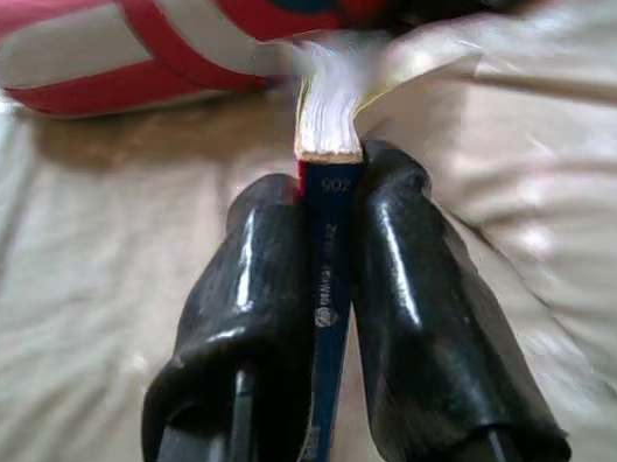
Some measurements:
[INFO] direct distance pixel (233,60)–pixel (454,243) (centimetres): 60.9
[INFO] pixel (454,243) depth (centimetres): 6.8
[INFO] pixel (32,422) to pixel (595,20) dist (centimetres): 70.8
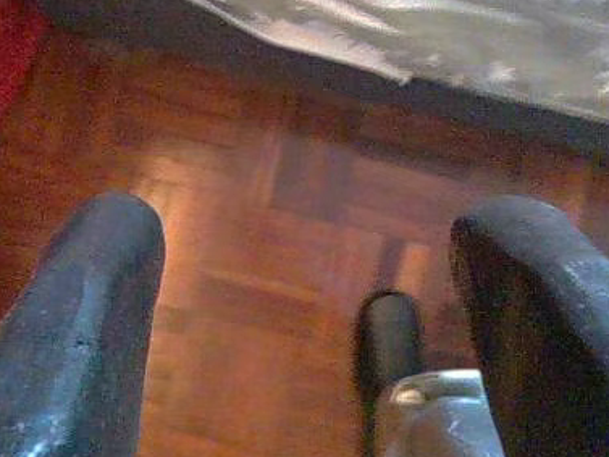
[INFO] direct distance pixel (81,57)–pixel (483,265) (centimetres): 65.1
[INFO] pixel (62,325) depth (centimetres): 6.4
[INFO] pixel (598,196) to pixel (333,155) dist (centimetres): 28.3
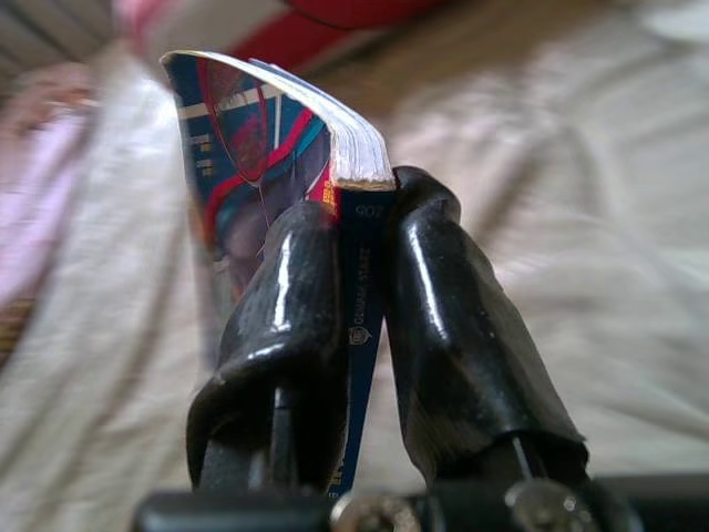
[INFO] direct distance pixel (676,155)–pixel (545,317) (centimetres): 13.9
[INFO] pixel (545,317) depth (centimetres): 26.3
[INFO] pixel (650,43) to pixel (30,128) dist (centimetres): 115.9
